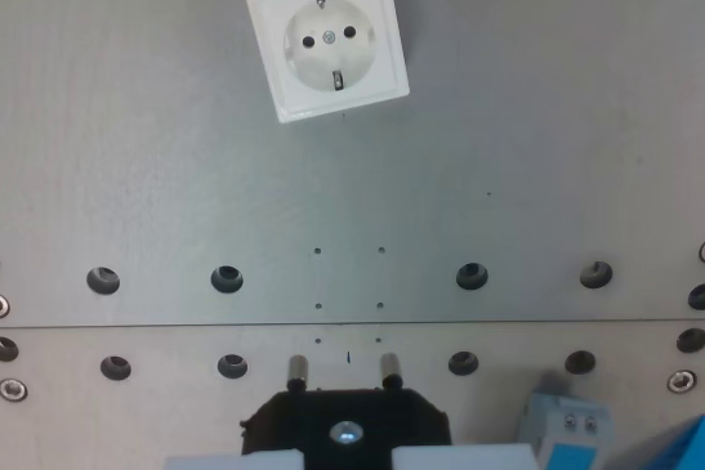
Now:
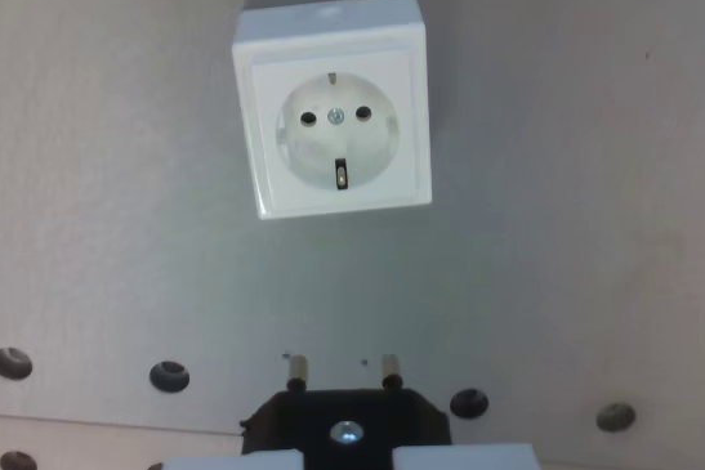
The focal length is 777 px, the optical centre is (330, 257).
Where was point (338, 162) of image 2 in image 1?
[335, 73]
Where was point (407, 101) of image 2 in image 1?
[379, 13]
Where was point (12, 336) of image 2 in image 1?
[100, 258]
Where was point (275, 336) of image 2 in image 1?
[306, 235]
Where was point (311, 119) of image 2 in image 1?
[310, 42]
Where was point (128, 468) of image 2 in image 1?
[203, 361]
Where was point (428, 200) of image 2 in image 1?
[407, 92]
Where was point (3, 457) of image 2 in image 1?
[103, 363]
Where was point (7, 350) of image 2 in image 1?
[98, 270]
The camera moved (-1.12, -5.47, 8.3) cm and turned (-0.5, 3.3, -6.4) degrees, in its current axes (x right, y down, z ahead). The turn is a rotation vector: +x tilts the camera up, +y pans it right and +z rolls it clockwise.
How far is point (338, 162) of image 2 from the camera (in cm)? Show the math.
In image 1: (335, 73)
Lens distortion: small
With the camera's turn undone = (335, 73) rotated by (0.5, -3.3, 6.4) degrees = (311, 65)
Shift in y = 65 - 162 = -97 px
Pixels from centre = 65 - 257 = -192 px
Depth = (focal length × move down - pixels from centre × move ahead) / shift = (777 × (-5.47) - (-192) × 8.3) / (-97) = (-4250.19 - (-1593.6)) / (-97) = -2656.59 / (-97) = 27.4 cm
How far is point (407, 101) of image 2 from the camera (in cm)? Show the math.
In image 1: (379, 13)
Lens distortion: small
With the camera's turn undone = (379, 13) rotated by (0.5, -3.3, 6.4) degrees = (362, 11)
Shift in y = 11 - 101 = -90 px
Pixels from centre = 11 - 257 = -246 px
Depth = (focal length × move down - pixels from centre × move ahead) / shift = (777 × (-5.47) - (-246) × 8.3) / (-90) = (-4250.19 - (-2041.8)) / (-90) = -2208.39 / (-90) = 24.5 cm
